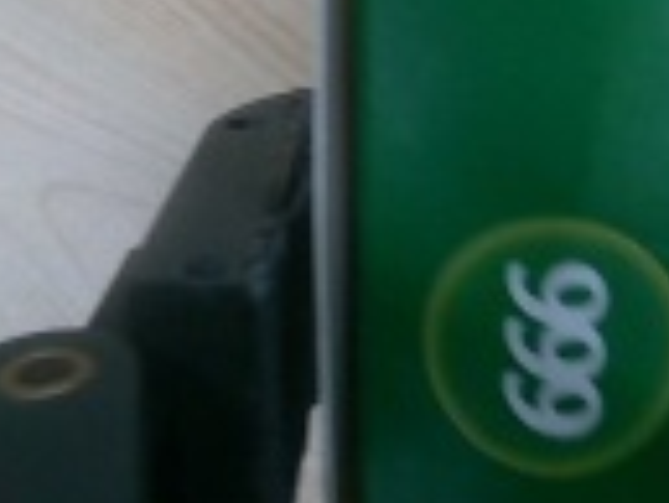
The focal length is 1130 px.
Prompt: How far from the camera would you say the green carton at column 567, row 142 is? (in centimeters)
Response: 7.4

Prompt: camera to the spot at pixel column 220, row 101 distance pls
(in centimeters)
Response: 21.4

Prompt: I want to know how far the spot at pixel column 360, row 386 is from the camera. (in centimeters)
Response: 8.2

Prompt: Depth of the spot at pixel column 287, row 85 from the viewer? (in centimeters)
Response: 21.1

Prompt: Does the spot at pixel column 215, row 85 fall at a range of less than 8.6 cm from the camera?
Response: no

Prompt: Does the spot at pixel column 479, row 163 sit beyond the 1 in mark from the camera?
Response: yes

